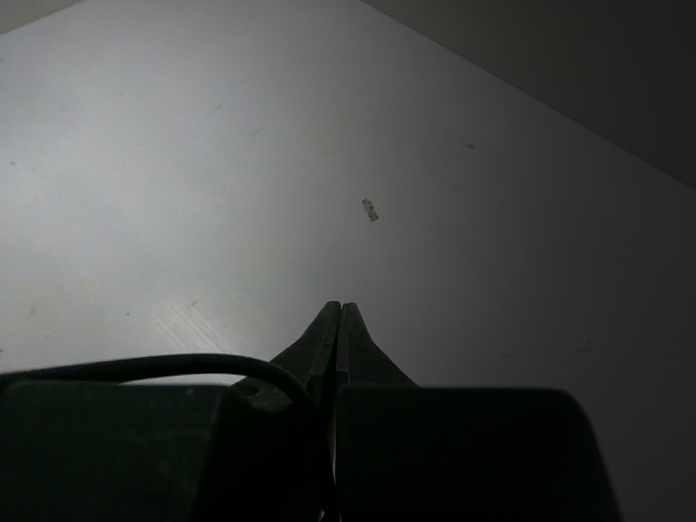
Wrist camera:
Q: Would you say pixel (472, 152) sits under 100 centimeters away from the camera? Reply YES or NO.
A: YES
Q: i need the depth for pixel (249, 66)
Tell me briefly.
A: Pixel (249, 66) sits 57.6 centimeters from the camera.
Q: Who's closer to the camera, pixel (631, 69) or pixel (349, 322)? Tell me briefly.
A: Comparing pixel (631, 69) and pixel (349, 322), the smaller distance from the camera belongs to pixel (349, 322).
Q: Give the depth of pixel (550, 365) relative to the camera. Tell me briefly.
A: From the viewpoint of this photo, pixel (550, 365) is 40.2 centimeters away.
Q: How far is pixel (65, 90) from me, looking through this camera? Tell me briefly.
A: Pixel (65, 90) sits 52.5 centimeters from the camera.
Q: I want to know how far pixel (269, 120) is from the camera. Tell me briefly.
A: In this image, the depth of pixel (269, 120) is roughly 52.9 centimeters.
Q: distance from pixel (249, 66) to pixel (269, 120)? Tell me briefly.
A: The distance from pixel (249, 66) to pixel (269, 120) is 10.6 centimeters.
